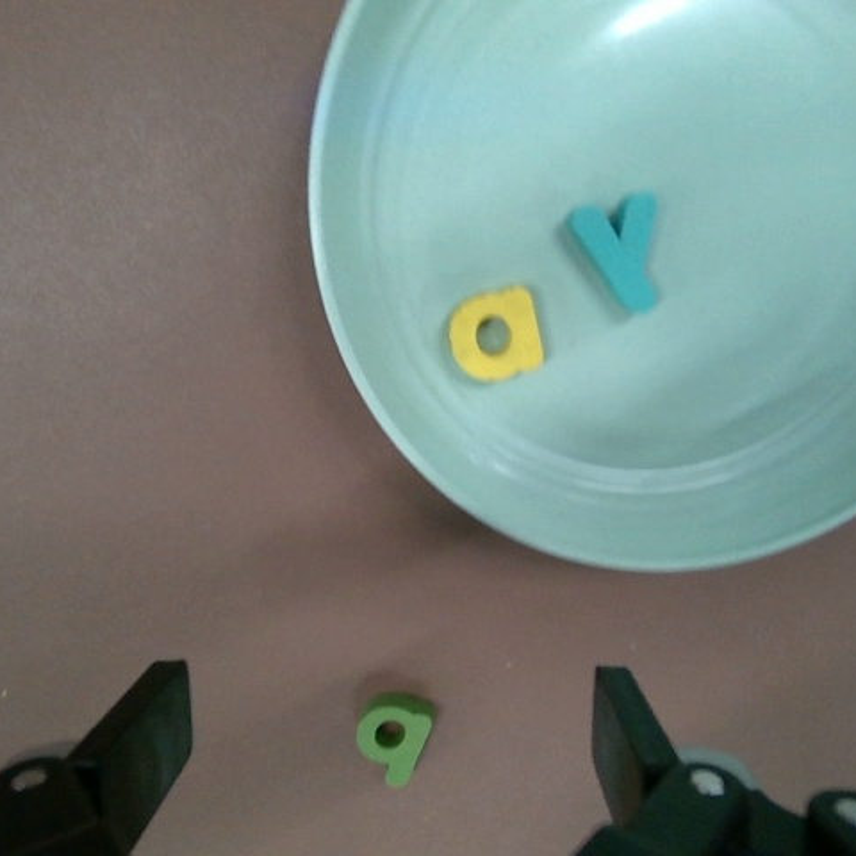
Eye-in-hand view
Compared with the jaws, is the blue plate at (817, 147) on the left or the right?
The answer is right.
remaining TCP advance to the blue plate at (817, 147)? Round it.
About 0.04 m along the axis.
